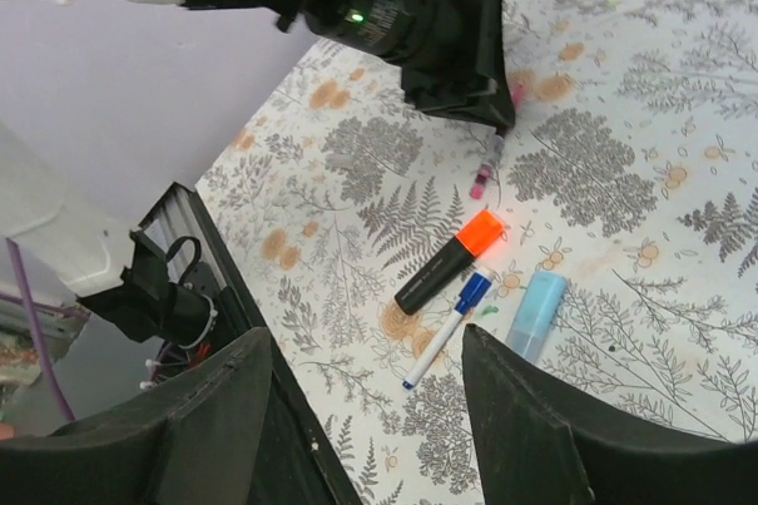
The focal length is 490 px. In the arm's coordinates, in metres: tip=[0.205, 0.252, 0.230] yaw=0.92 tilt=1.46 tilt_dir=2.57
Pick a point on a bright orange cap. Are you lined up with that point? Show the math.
Bright orange cap: at (477, 234)
Going straight down, the gripper lands at: (569, 460)
Gap right in the image ≈ -0.030 m
Gap up in the image ≈ 0.170 m
Image right, in the arm's axes = (cos(yaw), sin(yaw)) = (cos(0.92), sin(0.92)) = (0.606, 0.796)
Image up, in the arm's axes = (-sin(yaw), cos(yaw)) = (-0.796, 0.606)
Move = gap right × image right + gap up × image up = -0.030 × (0.606, 0.796) + 0.170 × (-0.796, 0.606) = (-0.154, 0.079) m
Target = tip + move = (0.205, 0.252) + (-0.154, 0.079) = (0.051, 0.331) m
Distance to move = √((-0.154)² + 0.079²) = 0.173 m
Lined up (within 0.02 m)? 0.173 ≥ 0.02, so no
